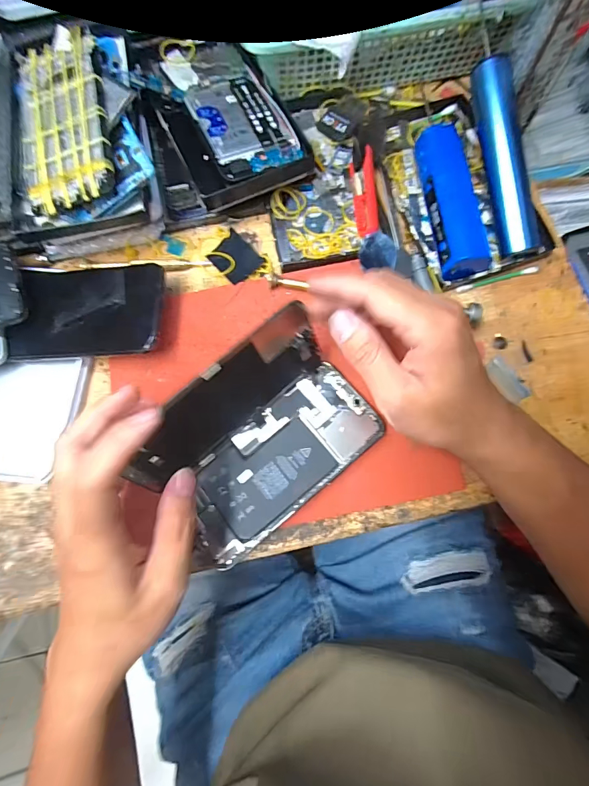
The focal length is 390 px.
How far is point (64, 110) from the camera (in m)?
0.29
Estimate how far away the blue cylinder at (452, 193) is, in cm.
32.1
